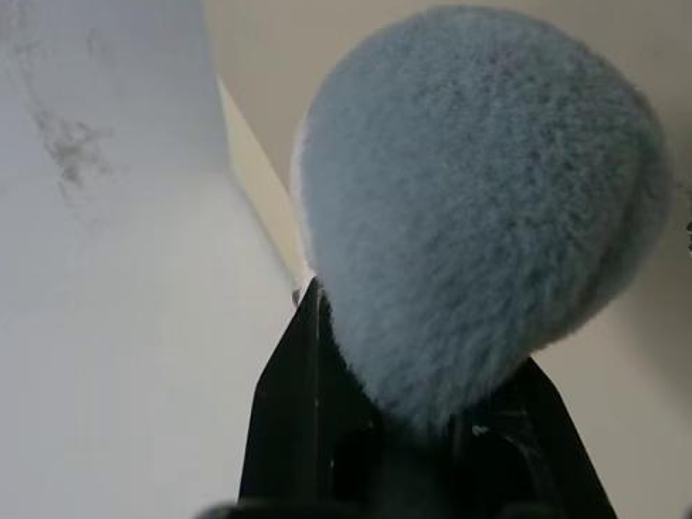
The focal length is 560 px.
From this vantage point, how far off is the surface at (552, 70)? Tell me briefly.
About 6.2 cm.
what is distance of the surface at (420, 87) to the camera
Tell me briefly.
Somewhere near 6.3 cm.
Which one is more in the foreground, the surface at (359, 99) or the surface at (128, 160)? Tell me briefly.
Going with the surface at (359, 99).
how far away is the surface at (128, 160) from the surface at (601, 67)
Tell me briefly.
approx 69.5 cm
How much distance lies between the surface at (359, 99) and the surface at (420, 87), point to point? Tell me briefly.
Roughly 0.7 cm.
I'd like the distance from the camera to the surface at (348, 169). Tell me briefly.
Close to 6.2 cm.
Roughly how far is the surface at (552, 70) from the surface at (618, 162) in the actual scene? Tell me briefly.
Roughly 1.3 cm.
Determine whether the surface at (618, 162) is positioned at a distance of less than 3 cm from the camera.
no
